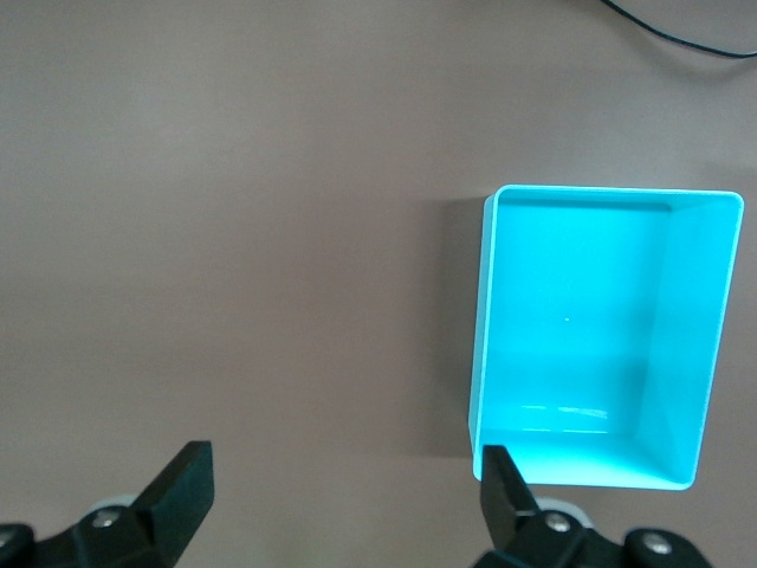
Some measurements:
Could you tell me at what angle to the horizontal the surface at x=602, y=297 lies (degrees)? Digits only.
0
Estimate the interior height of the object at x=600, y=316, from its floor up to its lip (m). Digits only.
0.096
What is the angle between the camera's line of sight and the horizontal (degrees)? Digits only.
79
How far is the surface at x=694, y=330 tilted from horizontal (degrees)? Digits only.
89
